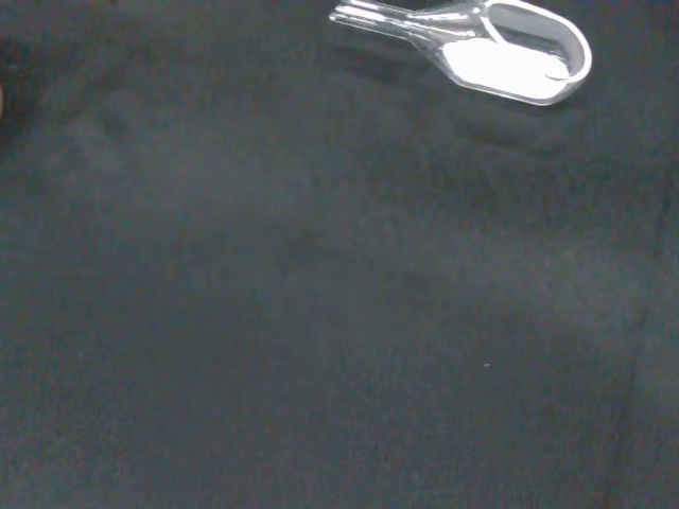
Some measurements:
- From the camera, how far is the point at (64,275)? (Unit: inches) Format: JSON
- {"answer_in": 9.3}
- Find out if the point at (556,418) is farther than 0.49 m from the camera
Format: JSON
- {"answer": false}
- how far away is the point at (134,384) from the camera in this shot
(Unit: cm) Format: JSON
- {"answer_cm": 21.5}
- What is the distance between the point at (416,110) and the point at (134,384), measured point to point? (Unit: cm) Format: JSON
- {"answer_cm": 15.0}
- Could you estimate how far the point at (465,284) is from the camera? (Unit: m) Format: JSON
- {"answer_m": 0.226}
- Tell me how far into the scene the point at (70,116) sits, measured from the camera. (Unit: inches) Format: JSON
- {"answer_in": 10.6}
